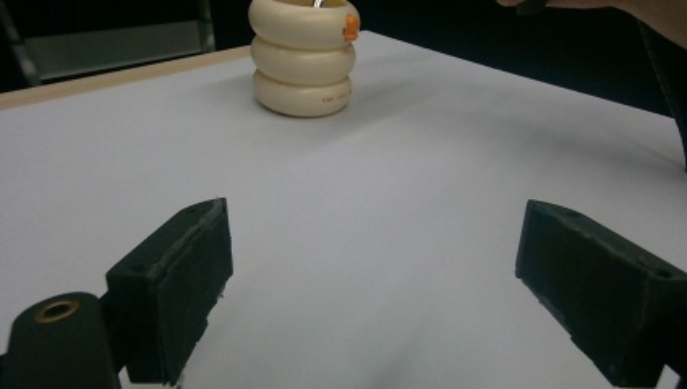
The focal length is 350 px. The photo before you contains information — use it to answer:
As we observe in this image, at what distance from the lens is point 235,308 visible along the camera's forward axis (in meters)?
0.179

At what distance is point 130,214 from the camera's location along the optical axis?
0.221 metres

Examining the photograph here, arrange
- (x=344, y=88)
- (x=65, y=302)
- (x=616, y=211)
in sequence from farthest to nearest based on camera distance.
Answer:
1. (x=344, y=88)
2. (x=616, y=211)
3. (x=65, y=302)

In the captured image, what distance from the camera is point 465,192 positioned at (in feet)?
0.922

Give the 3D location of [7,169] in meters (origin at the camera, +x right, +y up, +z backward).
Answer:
(-0.232, 0.018, -0.241)

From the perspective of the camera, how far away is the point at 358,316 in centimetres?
18.3

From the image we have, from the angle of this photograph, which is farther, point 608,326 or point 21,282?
point 21,282

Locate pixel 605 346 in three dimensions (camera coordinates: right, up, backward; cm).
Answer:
(5.3, -3.1, -7.1)

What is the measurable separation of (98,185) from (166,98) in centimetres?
14.5

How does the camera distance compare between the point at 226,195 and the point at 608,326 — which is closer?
the point at 608,326

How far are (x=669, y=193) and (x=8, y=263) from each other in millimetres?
488

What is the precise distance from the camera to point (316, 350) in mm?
166

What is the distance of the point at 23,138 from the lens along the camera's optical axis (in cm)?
27.2

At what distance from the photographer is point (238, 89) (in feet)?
1.254

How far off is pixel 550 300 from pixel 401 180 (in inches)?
7.91

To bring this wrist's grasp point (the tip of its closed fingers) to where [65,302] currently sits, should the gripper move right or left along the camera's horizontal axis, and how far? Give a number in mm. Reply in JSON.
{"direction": "left", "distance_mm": 59}

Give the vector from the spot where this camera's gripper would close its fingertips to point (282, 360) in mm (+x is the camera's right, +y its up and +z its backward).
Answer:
(-38, -69, -47)

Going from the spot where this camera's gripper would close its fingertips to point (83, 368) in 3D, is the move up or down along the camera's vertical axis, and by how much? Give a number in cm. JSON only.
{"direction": "down", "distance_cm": 1.7}

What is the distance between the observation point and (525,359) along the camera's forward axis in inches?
6.87

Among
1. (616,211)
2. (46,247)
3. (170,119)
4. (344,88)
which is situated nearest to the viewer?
(46,247)

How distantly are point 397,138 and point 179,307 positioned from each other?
0.949 ft

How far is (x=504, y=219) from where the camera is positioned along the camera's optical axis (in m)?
0.259

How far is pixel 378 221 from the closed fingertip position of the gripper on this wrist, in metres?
0.130

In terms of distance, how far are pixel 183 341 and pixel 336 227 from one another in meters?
0.163

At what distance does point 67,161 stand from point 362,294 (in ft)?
0.773

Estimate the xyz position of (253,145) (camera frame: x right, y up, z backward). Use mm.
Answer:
(-77, 43, -300)

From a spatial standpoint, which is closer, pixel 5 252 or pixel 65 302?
pixel 65 302
